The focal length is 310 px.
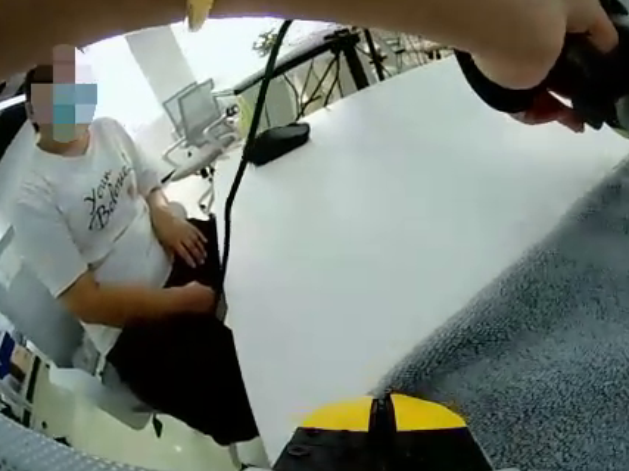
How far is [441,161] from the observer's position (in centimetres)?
25.7

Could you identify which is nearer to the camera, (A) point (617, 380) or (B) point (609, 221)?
(A) point (617, 380)

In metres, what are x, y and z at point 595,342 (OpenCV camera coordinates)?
(0.122, 0.046, 0.089)

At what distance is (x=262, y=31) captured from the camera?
270.3 cm

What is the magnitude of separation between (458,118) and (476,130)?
0.042 m

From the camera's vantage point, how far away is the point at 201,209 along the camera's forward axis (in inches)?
91.81

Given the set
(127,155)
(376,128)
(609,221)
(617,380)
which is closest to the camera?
(617,380)

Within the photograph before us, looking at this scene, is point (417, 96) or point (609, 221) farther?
point (417, 96)

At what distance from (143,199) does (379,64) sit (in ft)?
5.234

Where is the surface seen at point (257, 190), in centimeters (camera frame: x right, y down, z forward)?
(-7.2, -5.6, 38.1)

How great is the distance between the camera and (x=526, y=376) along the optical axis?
98mm

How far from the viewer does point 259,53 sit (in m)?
2.841

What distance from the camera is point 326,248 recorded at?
0.238 metres

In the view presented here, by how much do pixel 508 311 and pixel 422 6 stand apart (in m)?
0.131

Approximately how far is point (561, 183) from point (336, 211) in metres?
0.187

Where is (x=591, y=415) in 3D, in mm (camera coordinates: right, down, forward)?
(108, 73, 71)

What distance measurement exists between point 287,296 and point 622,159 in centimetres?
29.8

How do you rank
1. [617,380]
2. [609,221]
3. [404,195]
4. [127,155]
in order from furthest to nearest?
[127,155]
[404,195]
[609,221]
[617,380]

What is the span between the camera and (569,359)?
0.092 meters

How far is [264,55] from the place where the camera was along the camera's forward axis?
9.162 feet

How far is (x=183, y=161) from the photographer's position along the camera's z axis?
2470mm

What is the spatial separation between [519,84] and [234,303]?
9.16 inches
